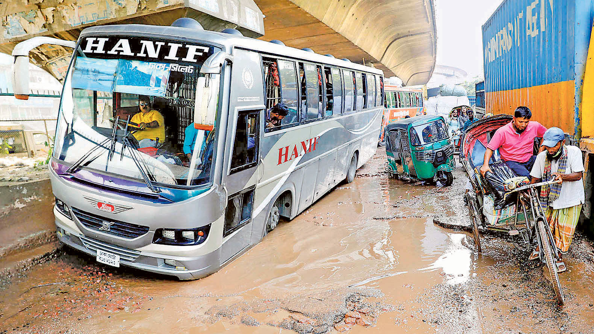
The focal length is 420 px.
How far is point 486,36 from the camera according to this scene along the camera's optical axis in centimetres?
1172

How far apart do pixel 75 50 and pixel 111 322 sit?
3.14m

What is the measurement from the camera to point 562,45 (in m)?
5.99

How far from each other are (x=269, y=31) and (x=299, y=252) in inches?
402

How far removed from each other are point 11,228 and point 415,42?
23680 mm

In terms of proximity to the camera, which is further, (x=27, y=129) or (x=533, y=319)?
(x=27, y=129)

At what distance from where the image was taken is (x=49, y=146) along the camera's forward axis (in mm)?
11324

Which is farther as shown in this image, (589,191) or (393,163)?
(393,163)

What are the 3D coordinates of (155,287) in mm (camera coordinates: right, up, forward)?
(-1594, -1353, 4716)

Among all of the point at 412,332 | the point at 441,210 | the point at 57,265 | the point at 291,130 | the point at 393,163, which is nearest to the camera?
the point at 412,332

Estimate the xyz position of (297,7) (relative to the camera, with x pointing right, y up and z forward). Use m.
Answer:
(0.01, 4.29, 11.27)

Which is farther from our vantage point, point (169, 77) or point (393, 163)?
point (393, 163)

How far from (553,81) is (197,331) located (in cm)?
613

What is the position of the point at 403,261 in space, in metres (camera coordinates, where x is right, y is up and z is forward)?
(1.42, -1.26, 5.60)

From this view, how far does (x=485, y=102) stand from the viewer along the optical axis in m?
12.9

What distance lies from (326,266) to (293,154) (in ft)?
6.49

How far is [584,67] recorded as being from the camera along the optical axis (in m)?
5.69

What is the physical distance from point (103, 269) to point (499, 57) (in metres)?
9.43

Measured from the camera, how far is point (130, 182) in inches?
177

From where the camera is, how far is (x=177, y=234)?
4.52 meters

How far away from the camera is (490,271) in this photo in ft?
16.8

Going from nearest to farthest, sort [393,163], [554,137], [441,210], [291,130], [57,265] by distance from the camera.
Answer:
[554,137] → [57,265] → [291,130] → [441,210] → [393,163]

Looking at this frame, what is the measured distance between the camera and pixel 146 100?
15.2ft
